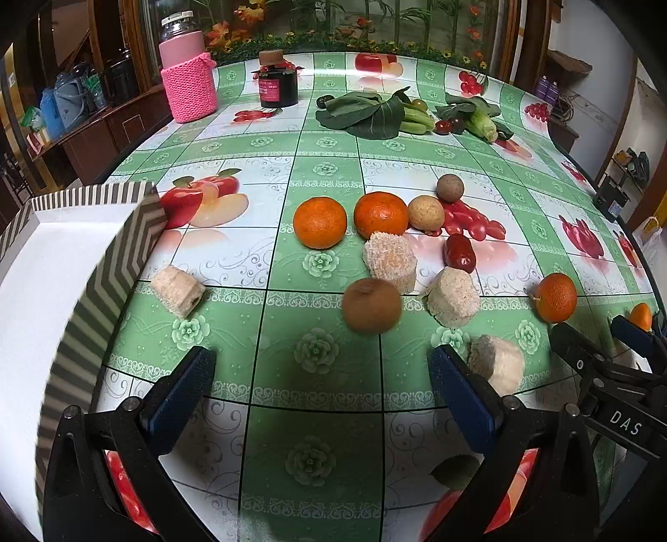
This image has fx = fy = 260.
If this photo were mirrored top-to-bottom, would the pink-sleeved bottle @ (x=188, y=79) appear on the right or left of the red date? -> left
Starting from the centre of the picture, which direction leads away from the pink-sleeved bottle @ (x=188, y=79), right or left? -> right
If the picture were gradually cropped from its left side, which of the red date or the dark jar would survive longer? -> the red date
Moving at the same steady speed straight from the camera, which could the gripper reach first, the blurred brown fruit @ (x=371, y=305) or the dark jar? -> the blurred brown fruit
Would a line sliding down from the top of the photo reach the red date before the dark jar? -> no
